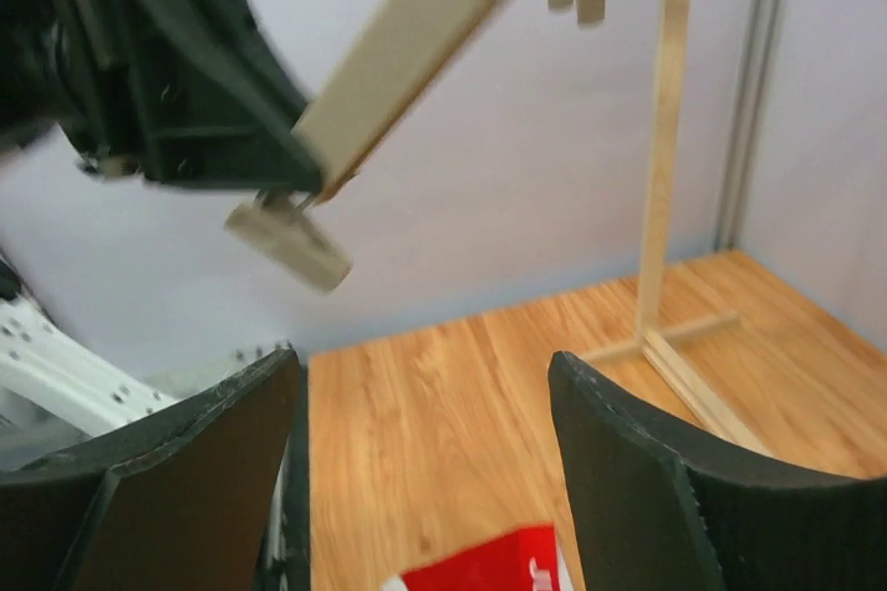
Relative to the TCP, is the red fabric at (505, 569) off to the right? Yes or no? Yes
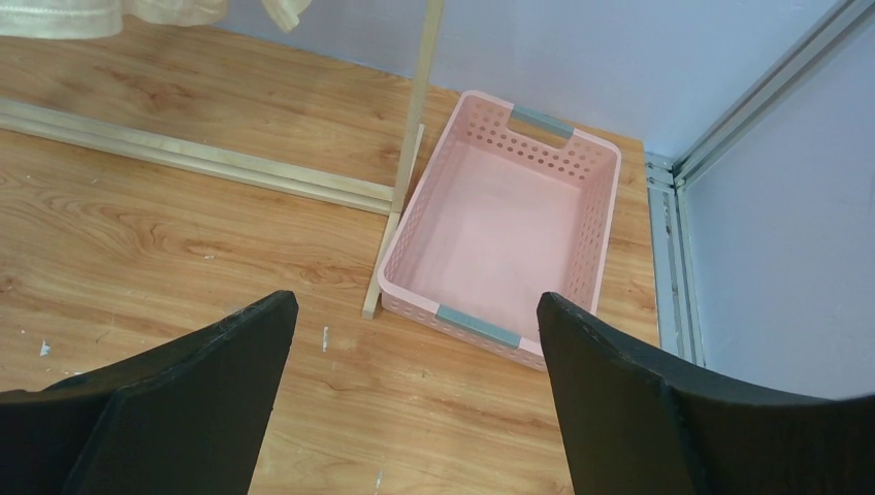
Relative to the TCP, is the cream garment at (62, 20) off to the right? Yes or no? No
